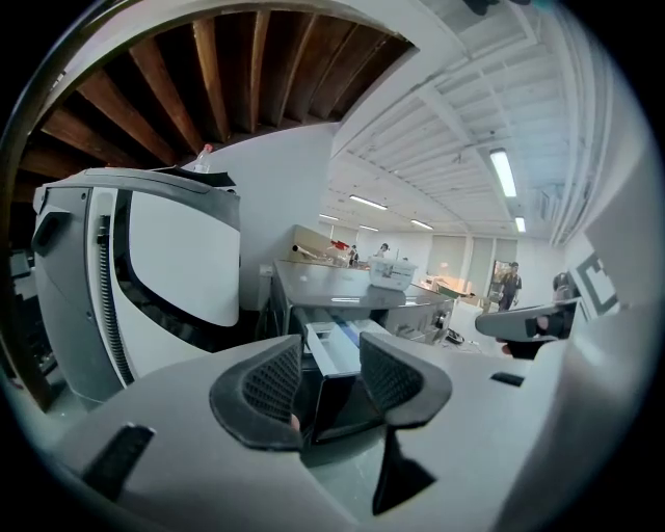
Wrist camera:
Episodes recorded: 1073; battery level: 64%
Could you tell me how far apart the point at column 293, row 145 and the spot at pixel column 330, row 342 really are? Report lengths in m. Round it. The point at column 293, row 145 and the spot at pixel column 330, row 342 sit about 1.8 m from each other.
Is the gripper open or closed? Open
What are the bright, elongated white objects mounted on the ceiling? They are ceiling light fixtures.
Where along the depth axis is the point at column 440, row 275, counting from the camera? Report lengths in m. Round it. The distance from the camera to the point at column 440, row 275 is 4.8 m.
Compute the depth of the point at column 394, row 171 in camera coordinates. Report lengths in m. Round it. From the lens, the point at column 394, row 171 is about 2.6 m away.
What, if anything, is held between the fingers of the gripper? Nothing
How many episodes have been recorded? 1073 episodes
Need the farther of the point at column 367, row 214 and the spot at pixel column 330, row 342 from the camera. Out of the point at column 367, row 214 and the spot at pixel column 330, row 342, the one further from the camera is the point at column 367, row 214.
